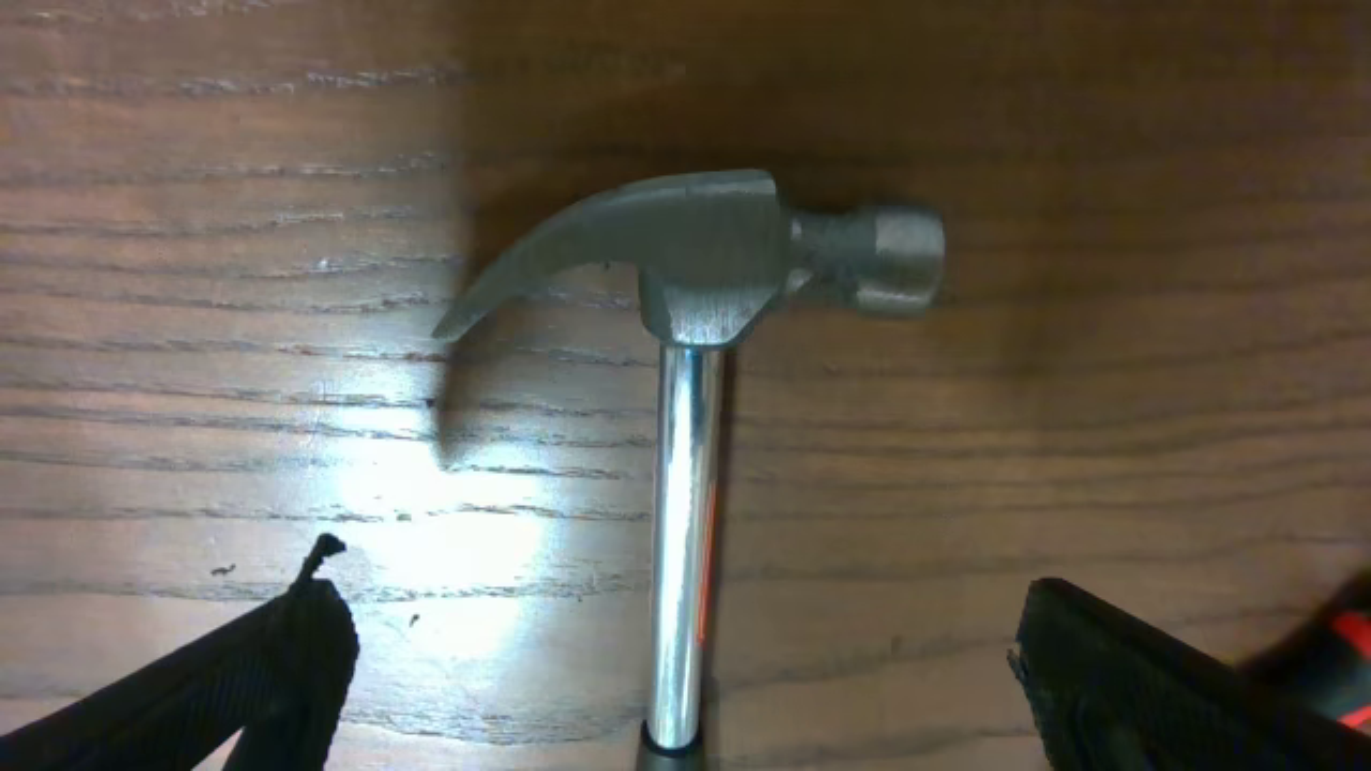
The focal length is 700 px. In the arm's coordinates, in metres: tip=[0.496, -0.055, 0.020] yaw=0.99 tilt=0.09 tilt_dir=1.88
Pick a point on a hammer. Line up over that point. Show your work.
Hammer: pixel (731, 253)
Spot straight below the gripper: (671, 544)
Gap right in the picture ≈ 0.008 m
Gap up in the picture ≈ 0.050 m
Picture right, in the arm's axes = (cos(yaw), sin(yaw)) = (cos(0.99), sin(0.99)) = (0.549, 0.836)
Picture up, in the arm's axes = (-sin(yaw), cos(yaw)) = (-0.836, 0.549)
Move = gap right × picture right + gap up × picture up = 0.008 × (0.549, 0.836) + 0.050 × (-0.836, 0.549) = (-0.037, 0.034) m
New position = tip + move = (0.496, -0.055) + (-0.037, 0.034) = (0.459, -0.021) m
Length of the move = √((-0.037)² + 0.034²) = 0.050 m
Lined up to begin with (within 0.02 m)? 0.050 ≥ 0.02, so no
